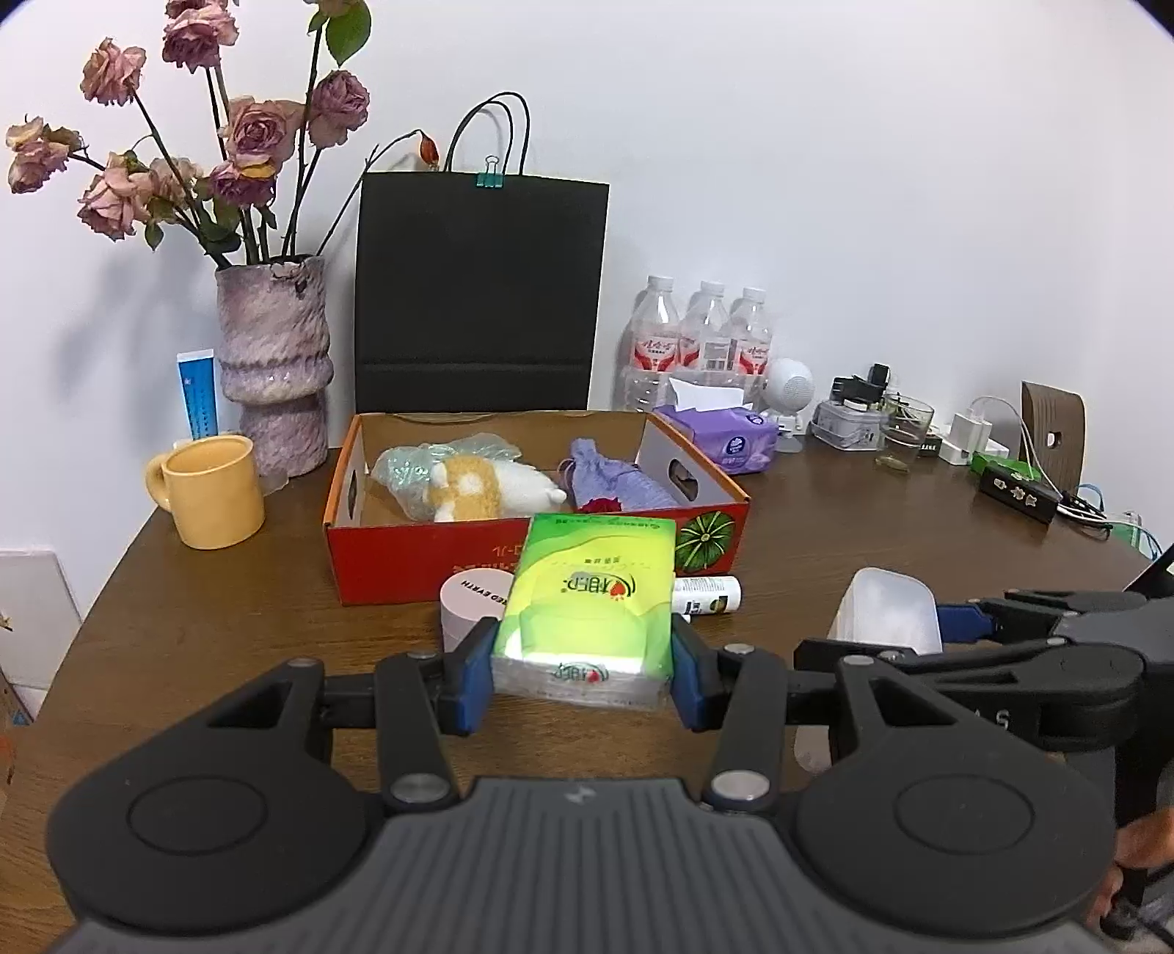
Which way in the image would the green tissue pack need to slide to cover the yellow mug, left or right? Left.
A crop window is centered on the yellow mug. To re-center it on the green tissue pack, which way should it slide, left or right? Right.
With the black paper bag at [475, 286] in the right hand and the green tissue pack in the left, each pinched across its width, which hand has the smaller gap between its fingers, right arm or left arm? Left arm.
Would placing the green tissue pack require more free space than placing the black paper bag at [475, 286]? No.
